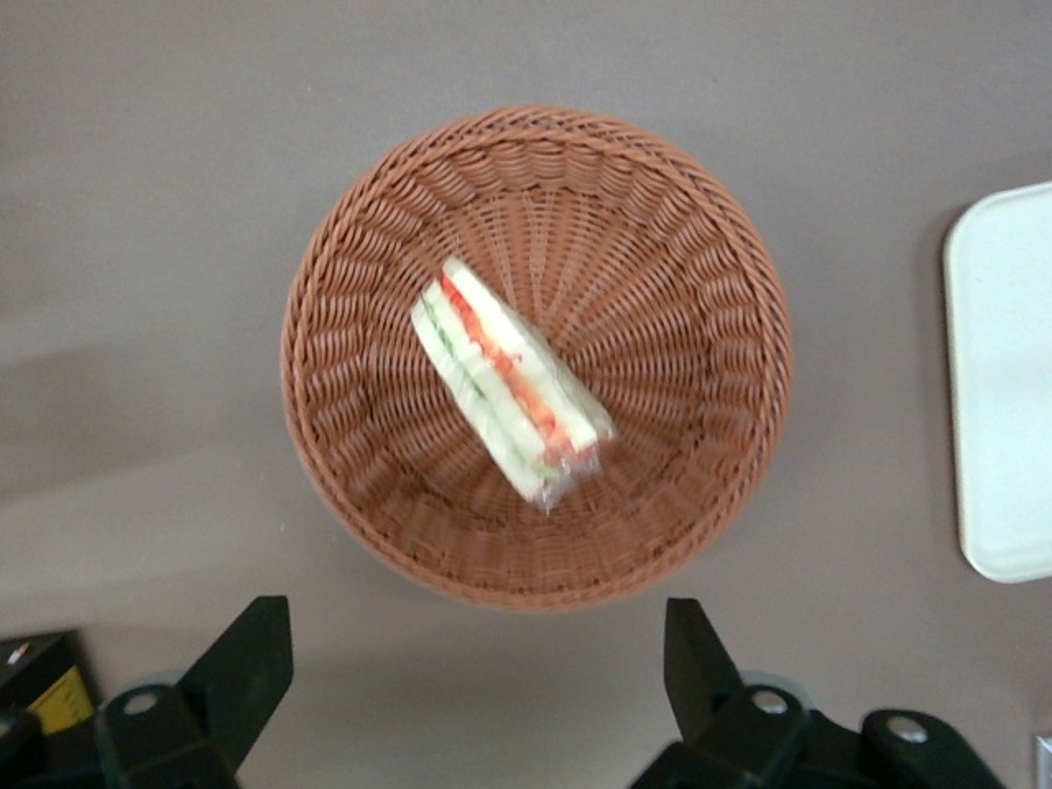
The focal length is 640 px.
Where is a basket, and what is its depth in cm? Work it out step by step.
Location: (691, 327)
Edges: (304, 256), (768, 459)
Size in pixels = √((768 - 304)² + (459 - 256)²) = 506 px
True size ≈ 28.7 cm
Depth = focal length · true size / size in pixels = 640 · 28.7 / 506 = 36.3 cm
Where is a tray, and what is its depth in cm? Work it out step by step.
Location: (1006, 377)
Edges: (997, 193), (997, 581)
Size in pixels = 581 - 193 = 388 px
True size ≈ 26.4 cm
Depth = focal length · true size / size in pixels = 640 · 26.4 / 388 = 43.5 cm
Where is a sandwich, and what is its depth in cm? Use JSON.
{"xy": [507, 382], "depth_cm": 32.1}
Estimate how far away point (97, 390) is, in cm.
42.1
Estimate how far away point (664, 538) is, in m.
0.396
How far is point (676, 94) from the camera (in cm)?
37.9
